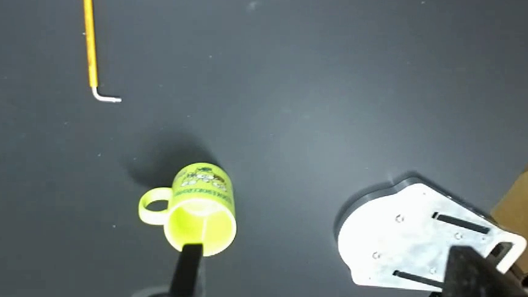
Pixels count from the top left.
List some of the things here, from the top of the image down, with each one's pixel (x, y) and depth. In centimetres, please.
yellow-green mug: [200, 209]; 58.2 cm
white metal plate: [399, 231]; 65.2 cm

